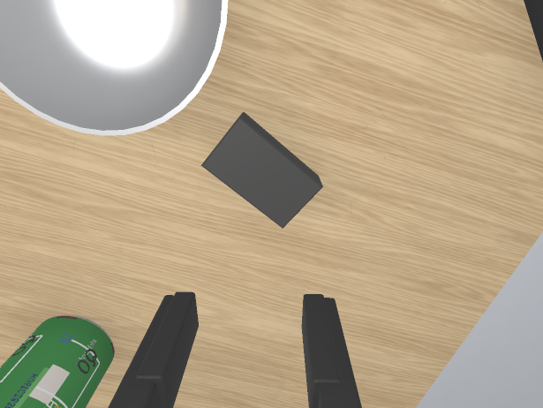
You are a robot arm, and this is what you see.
> Where along the depth axis is the bowl at column 104, row 56, counting from the camera? (in millimetres)
Around 202 millimeters
> Give the depth of the point at column 7, row 372 relative to the camera. (in millimetres)
Around 230 millimeters
> Let me know the depth of the can at column 52, row 371. (in millimetres)
Around 237 millimeters
> Between the block at column 262, row 170 and the point at column 421, row 294, which is nearer the lens?
The block at column 262, row 170
> Looking at this photo, is the point at column 414, row 3 or the point at column 207, row 406 farther from where the picture was taken?
The point at column 207, row 406
> Between the can at column 52, row 371 and the block at column 262, row 170, how far is it? (in millimetres)
Around 222 millimeters
